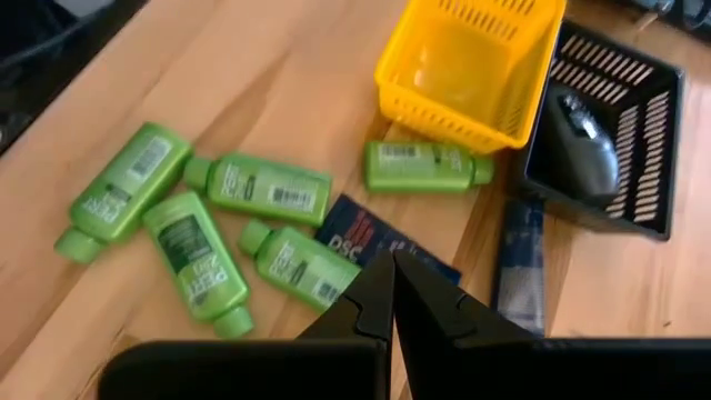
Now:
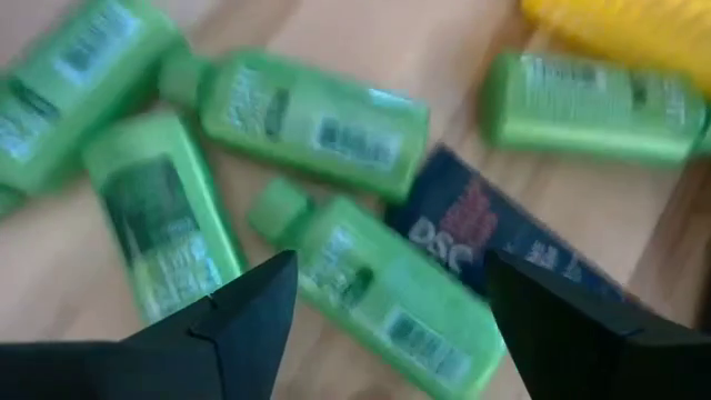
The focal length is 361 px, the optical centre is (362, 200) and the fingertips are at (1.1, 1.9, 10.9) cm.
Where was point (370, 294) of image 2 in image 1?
[305, 274]
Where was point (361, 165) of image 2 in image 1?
[296, 209]
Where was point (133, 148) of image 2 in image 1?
[173, 212]
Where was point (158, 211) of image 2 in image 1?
[189, 245]
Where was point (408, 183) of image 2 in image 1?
[322, 216]
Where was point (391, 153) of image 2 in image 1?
[312, 202]
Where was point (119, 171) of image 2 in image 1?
[166, 225]
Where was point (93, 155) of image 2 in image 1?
[149, 218]
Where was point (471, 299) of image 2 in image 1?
[358, 270]
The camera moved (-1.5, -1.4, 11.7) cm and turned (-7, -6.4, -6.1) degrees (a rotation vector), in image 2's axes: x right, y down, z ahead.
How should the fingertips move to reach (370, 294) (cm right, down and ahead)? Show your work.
In image 1: (305, 274)
Lens distortion: small
Corrected for the turn = (305, 274) rotated by (7, 6.4, 6.1) degrees = (341, 224)
Parallax in y = 224 - 294 = -70 px
Pixels from centre = 224 - 200 = 24 px
Depth = (focal length × move down - pixels from centre × move ahead) / parallax = (361 × (-1.4) - 24 × 11.7) / (-70) = (-505.4 - 280.8) / (-70) = -786.2 / (-70) = 11.2 cm
Right of the camera = (x - centre x) × depth / focal length = (370 - 362) × 11.2 / 361 = 0.2 cm
Down from the camera = (y - centre y) × depth / focal length = (294 - 200) × 11.2 / 361 = 2.9 cm
Offset = (right, down, depth) - fingertips = (0.2, 2.9, 11.2) - (1.1, 1.9, 10.9) = (-0.9, 1.0, 0.3) cm
Would closing now pinch that exact spot? maybe
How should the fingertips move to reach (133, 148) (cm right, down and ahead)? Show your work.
In image 1: (173, 212)
Lens distortion: small
Corrected for the turn = (173, 212) rotated by (7, 6.4, 6.1) degrees = (223, 151)
Parallax in x = 223 - 133 = 90 px
Pixels from centre = 223 - 362 = -139 px
Depth = (focal length × move right - pixels from centre × move ahead) / parallax = (361 × (-1.5) - (-139) × 11.7) / 90 = (-541.5 - (-1626.3)) / 90 = 1084.8 / 90 = 12.1 cm
Right of the camera = (x - centre x) × depth / focal length = (133 - 362) × 12.1 / 361 = -7.7 cm
Down from the camera = (y - centre y) × depth / focal length = (148 - 200) × 12.1 / 361 = -1.7 cm
Offset = (right, down, depth) - fingertips = (-7.7, -1.7, 12.1) - (1.1, 1.9, 10.9) = (-8.8, -3.6, 1.2) cm
Would closing now pinch that exact spot? no
